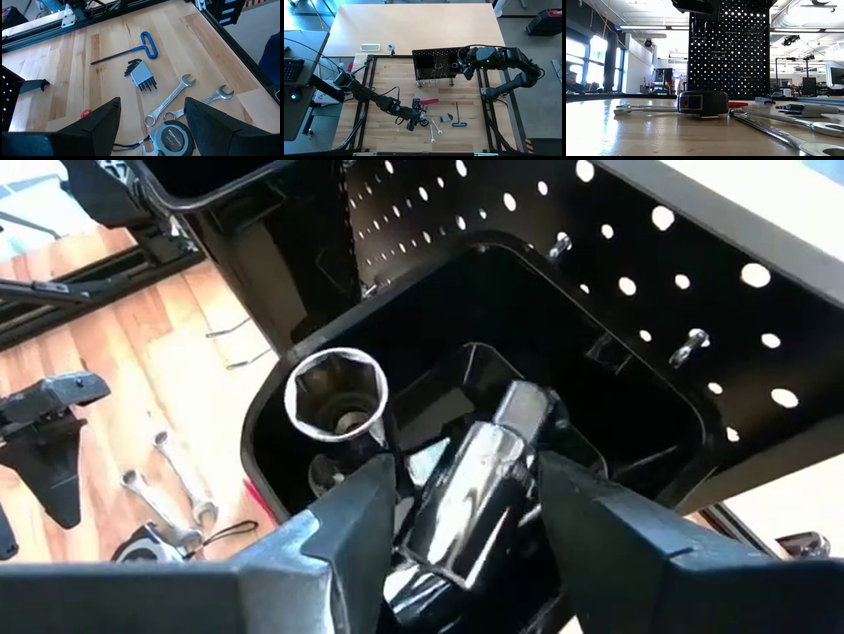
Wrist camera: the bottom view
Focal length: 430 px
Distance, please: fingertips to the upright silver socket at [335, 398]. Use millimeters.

The fingertips are 47 millimeters from the upright silver socket at [335, 398].

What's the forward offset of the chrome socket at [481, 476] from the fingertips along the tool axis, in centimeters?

Looks like 0.7 centimeters.

